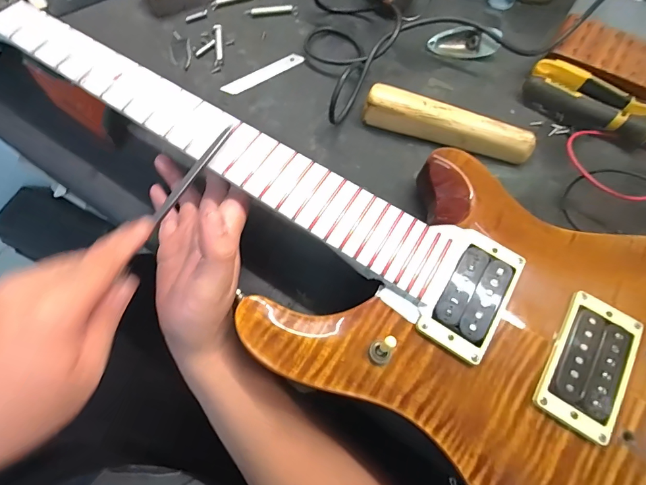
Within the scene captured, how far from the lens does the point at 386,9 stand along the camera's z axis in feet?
1.51

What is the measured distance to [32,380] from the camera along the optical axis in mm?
185

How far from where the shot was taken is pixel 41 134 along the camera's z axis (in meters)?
0.36

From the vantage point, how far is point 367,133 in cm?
40.8

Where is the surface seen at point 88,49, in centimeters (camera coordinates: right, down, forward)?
(-22.4, -18.5, 33.1)

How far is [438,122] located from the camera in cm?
38.2

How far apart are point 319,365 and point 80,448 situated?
405 mm

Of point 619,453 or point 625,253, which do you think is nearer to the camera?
point 619,453

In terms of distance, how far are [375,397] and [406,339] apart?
46 millimetres

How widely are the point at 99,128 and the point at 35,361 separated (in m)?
0.26

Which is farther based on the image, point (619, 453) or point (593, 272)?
point (593, 272)

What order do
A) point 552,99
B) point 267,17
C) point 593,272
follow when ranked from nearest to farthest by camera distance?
point 593,272 < point 552,99 < point 267,17

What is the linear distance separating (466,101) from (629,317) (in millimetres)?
265

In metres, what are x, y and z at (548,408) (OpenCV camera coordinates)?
(0.143, 0.107, 0.253)

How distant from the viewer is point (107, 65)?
0.32 meters

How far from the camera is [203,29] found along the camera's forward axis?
44.9 cm

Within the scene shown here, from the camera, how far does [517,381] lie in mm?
262

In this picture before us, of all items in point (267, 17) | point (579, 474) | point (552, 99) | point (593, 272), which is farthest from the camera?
point (267, 17)

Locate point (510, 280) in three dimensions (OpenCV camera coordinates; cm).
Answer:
(13.4, 2.8, 28.3)

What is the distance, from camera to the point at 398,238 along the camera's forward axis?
35.0 centimetres

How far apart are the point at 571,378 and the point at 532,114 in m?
0.29

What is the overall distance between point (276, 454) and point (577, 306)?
0.25m

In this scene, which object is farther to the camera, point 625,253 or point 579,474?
point 625,253
